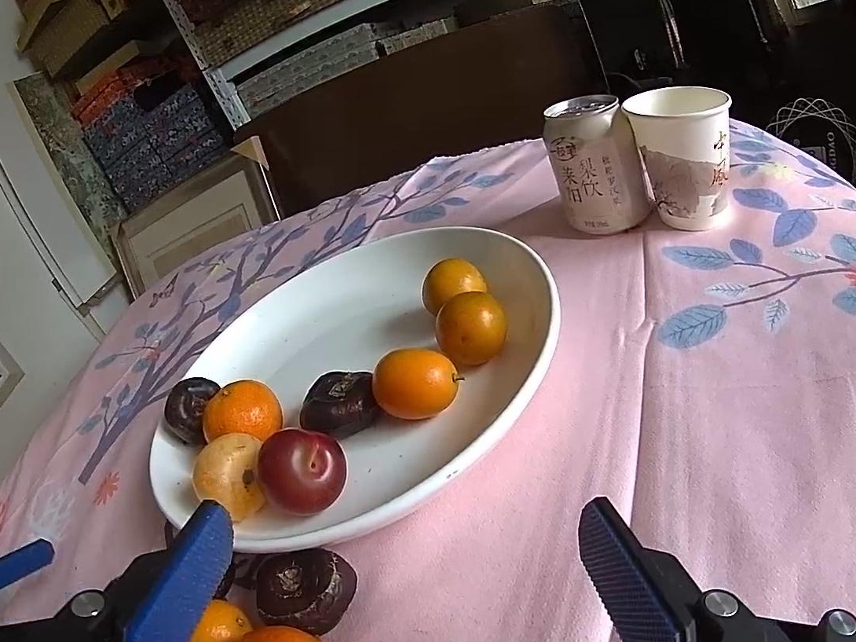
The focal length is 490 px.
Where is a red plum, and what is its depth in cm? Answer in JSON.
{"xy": [301, 470], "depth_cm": 19.8}
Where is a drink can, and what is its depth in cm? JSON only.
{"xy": [594, 164], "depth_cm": 27.5}
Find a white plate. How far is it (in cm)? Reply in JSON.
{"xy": [513, 405], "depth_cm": 18.1}
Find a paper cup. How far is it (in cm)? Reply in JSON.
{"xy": [682, 156], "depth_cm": 23.3}
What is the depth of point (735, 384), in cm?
17.5
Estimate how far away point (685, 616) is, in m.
0.065
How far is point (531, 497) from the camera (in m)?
0.190
